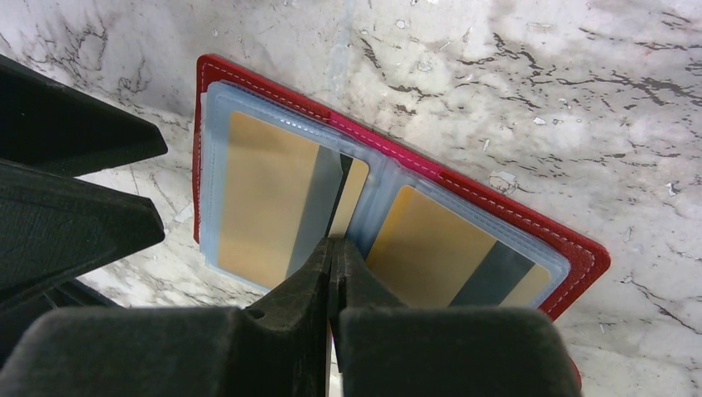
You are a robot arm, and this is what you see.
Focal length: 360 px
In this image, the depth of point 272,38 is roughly 127 mm.
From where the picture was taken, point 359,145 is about 125 mm away.
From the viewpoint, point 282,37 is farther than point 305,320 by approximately 56 mm.
